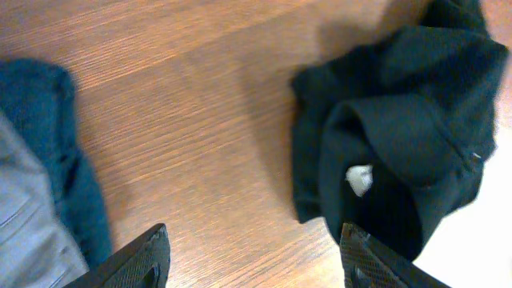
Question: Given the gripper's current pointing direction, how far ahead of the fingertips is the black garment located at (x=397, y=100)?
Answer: 15.2 cm

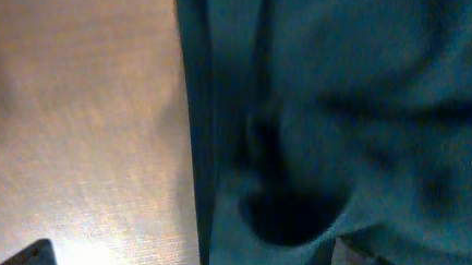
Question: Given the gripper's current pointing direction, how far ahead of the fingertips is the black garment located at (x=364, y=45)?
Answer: 11.1 cm

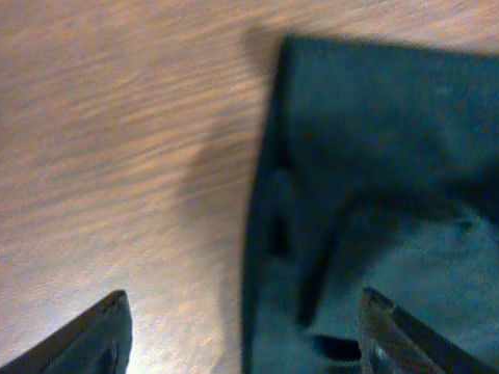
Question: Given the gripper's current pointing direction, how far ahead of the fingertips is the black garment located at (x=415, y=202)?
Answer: 8.2 cm

